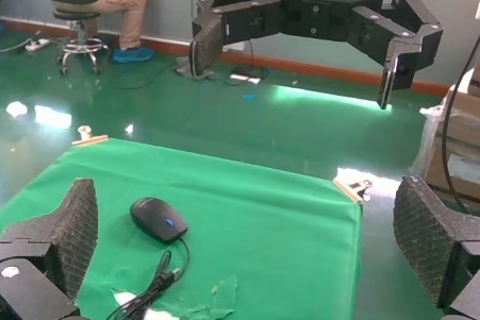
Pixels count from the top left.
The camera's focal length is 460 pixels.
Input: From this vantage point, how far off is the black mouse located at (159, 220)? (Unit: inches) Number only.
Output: 29.8
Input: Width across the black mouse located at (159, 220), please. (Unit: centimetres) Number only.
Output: 6.1
